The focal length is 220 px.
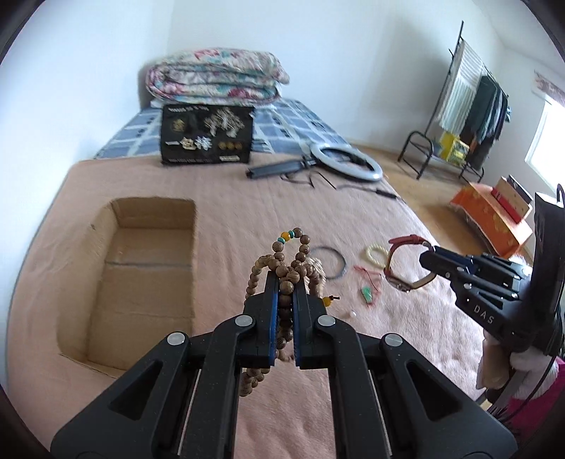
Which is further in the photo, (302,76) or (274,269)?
(302,76)

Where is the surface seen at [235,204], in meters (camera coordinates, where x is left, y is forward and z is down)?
(0.095, 0.428, -0.035)

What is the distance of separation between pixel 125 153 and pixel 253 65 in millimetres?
740

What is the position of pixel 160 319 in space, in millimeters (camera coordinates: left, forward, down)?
(158, 227, 125)

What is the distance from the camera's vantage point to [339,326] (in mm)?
72

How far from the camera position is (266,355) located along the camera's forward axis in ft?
0.204

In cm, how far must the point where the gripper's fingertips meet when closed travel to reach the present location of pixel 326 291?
21.3

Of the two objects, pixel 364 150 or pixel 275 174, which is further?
pixel 364 150

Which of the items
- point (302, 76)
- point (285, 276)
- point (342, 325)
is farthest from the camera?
point (302, 76)

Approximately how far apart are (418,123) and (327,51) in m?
1.297

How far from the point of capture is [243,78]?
92.2cm

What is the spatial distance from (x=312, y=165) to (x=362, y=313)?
0.444 metres

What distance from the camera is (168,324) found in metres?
0.226

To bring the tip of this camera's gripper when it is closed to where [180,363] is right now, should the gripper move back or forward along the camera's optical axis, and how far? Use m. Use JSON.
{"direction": "back", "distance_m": 0.079}

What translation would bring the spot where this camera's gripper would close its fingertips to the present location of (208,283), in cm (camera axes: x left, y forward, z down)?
(10.6, 16.0, 5.3)

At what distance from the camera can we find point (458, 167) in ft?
5.846

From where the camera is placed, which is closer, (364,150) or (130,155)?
(130,155)

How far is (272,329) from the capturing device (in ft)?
0.239

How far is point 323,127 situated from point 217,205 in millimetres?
847

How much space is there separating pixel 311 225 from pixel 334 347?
36.9 centimetres

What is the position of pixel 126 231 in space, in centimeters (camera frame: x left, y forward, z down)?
(27.3, 30.7, 1.6)

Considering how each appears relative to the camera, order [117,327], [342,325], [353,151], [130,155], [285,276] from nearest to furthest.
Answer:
[342,325]
[285,276]
[117,327]
[130,155]
[353,151]

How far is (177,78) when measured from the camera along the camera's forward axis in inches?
31.64

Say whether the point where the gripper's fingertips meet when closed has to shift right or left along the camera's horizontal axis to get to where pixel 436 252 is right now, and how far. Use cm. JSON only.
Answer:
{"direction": "right", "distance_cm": 15.4}

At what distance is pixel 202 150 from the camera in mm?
487

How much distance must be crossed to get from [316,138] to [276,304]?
2.884 ft

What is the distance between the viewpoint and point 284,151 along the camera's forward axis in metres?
0.689
